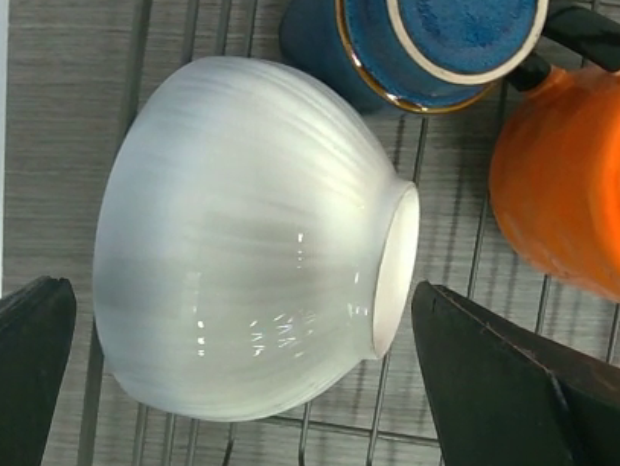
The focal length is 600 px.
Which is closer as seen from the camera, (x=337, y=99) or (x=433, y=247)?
(x=337, y=99)

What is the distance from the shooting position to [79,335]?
0.271 meters

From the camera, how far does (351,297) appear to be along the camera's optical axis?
0.155 metres

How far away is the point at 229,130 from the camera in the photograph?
151 mm

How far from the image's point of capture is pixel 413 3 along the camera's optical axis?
0.530 feet

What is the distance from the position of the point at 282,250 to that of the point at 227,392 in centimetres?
4.3

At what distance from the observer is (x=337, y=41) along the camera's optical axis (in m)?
0.178

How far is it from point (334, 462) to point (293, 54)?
18.4cm

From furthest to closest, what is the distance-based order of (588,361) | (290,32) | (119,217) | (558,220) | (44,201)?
(44,201) > (290,32) > (558,220) > (119,217) > (588,361)

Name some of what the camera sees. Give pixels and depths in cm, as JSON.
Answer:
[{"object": "tilted white ribbed bowl", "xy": [239, 264], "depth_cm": 14.7}, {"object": "orange mug", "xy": [590, 203], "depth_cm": 17.2}]

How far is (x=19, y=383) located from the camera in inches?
4.34

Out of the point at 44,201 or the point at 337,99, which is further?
the point at 44,201

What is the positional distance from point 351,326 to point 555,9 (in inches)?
4.71

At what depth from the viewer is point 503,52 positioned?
0.560ft

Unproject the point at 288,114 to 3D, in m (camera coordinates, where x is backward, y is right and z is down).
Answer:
(-0.157, -0.006, -0.031)

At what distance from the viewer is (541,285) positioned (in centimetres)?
27.7

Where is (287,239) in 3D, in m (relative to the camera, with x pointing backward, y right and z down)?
(-0.149, -0.006, 0.002)

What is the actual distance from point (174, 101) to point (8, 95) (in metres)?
0.148
